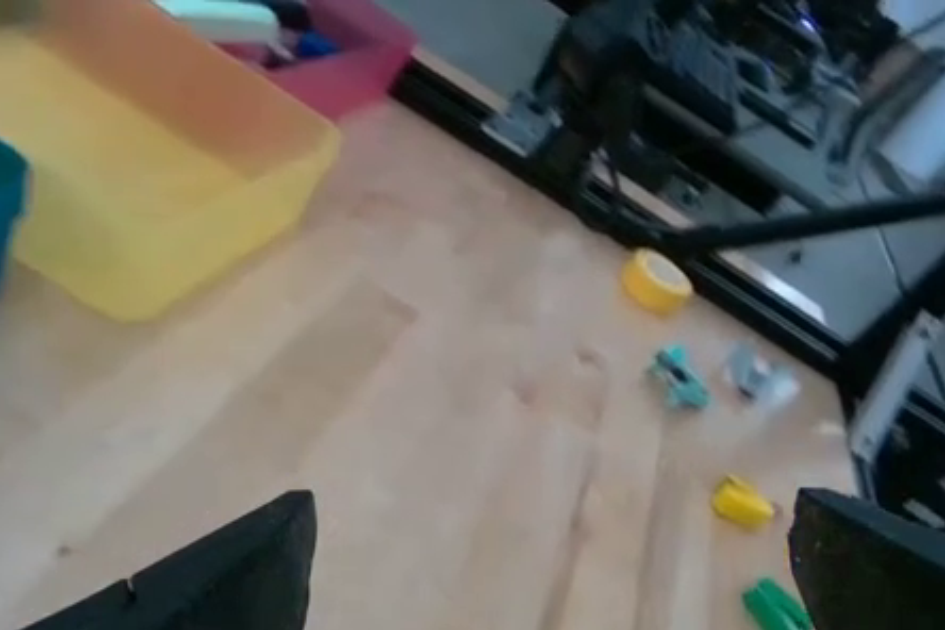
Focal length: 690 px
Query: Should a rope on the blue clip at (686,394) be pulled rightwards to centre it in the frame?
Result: no
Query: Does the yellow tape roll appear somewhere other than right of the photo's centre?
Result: no
